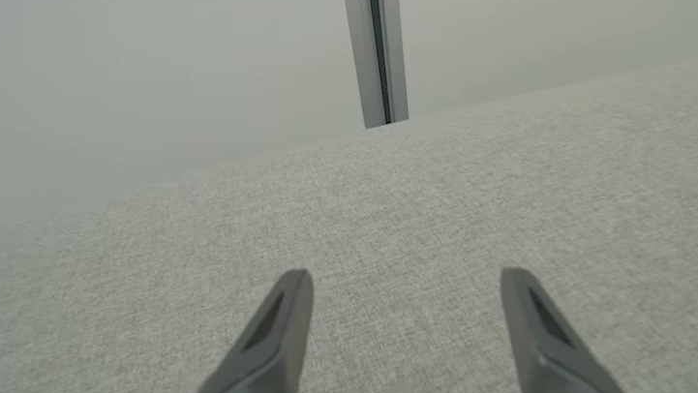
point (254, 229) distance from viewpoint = 22.9 cm.
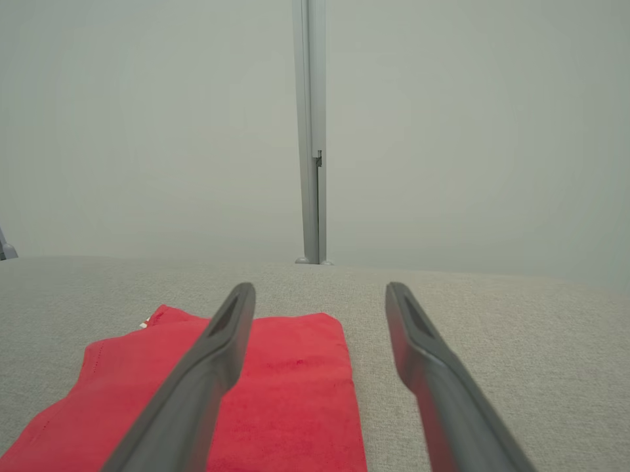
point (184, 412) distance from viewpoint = 6.2 cm.
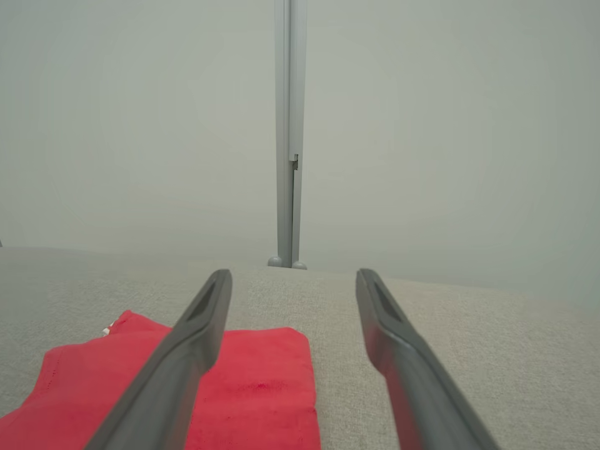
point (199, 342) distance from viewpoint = 7.6 cm.
